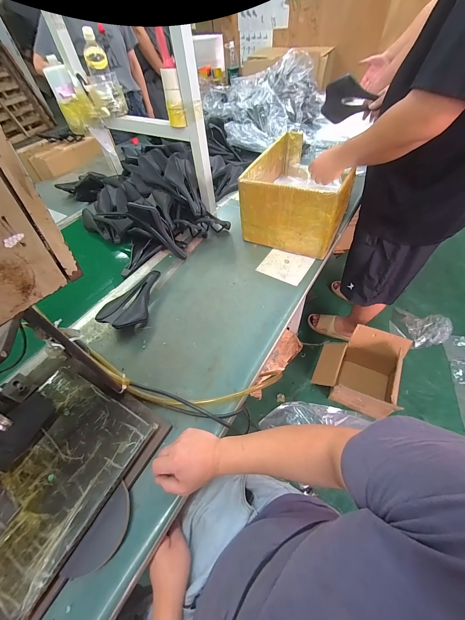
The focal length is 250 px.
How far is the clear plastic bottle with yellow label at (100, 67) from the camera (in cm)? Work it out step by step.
Endpoints: (86, 26), (116, 116)
Actual size ≈ 33.3 cm
Size in pixels = √((116 − 86)² + (116 − 26)²) = 95 px
Depth = focal length × actual size ÷ size in pixels = 250 × 33.3 ÷ 95 = 87.6 cm
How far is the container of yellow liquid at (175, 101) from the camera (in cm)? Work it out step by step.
Endpoints: (167, 67), (179, 128)
Actual size ≈ 19.0 cm
Size in pixels = √((179 − 167)² + (128 − 67)²) = 62 px
Depth = focal length × actual size ÷ size in pixels = 250 × 19.0 ÷ 62 = 76.6 cm
